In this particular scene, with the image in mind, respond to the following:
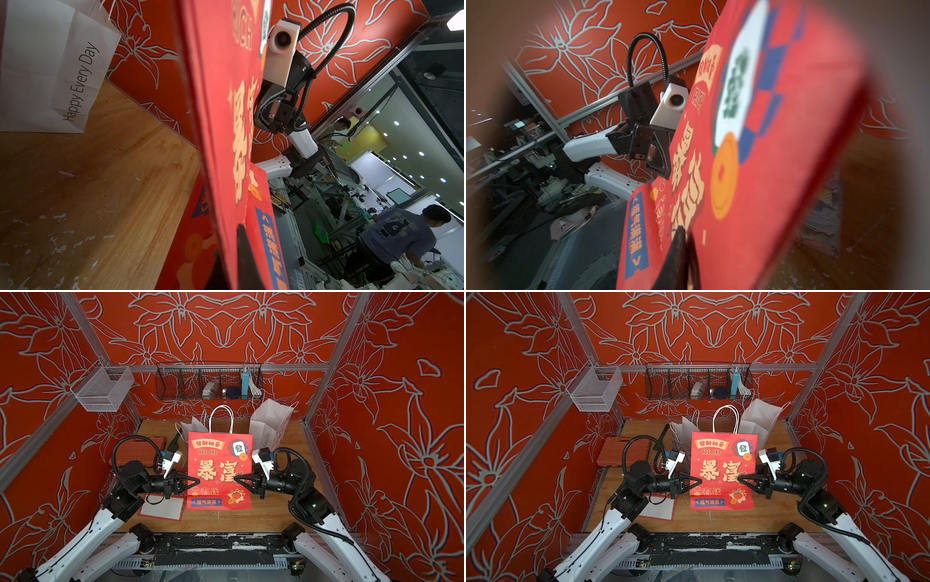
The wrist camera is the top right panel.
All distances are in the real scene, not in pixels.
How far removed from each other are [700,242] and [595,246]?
0.745 m

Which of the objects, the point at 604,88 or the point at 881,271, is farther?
the point at 604,88

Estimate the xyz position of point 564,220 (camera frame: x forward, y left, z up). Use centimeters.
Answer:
(78.5, 62.0, -35.6)

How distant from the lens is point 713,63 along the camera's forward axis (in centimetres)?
11.2

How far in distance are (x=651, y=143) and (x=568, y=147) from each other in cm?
31.0

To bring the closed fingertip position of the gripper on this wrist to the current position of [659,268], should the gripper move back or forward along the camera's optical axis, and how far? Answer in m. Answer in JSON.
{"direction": "forward", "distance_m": 0.036}

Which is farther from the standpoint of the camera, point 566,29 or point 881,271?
point 566,29

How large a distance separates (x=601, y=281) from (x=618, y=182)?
29.8 centimetres

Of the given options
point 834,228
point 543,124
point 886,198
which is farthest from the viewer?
point 543,124

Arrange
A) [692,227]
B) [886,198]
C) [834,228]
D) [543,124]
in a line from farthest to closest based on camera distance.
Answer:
[543,124] > [886,198] > [834,228] > [692,227]

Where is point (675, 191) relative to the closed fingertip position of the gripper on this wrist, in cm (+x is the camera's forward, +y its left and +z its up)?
(5.7, 1.7, 0.7)

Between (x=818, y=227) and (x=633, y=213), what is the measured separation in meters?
0.357

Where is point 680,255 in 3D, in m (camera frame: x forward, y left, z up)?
(0.070, 0.006, -0.046)

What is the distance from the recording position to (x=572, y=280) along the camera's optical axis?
1.780 ft

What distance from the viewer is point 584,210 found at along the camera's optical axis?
80.3 centimetres

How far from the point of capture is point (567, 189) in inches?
44.96

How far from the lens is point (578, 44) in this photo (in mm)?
593

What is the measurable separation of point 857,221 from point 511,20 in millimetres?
1132

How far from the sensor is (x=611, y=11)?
58.4 centimetres

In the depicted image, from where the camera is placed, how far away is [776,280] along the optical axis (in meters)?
0.353

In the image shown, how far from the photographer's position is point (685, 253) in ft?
0.259

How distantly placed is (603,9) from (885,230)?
988 millimetres

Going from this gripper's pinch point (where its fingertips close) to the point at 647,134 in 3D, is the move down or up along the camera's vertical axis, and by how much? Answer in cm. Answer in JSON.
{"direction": "up", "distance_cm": 6.2}

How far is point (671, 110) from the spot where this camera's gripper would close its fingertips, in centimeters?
21.3

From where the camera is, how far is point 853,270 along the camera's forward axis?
0.322 meters

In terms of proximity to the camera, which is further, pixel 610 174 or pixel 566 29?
pixel 566 29

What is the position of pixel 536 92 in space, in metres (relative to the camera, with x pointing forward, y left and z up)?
(0.608, 0.587, 0.172)
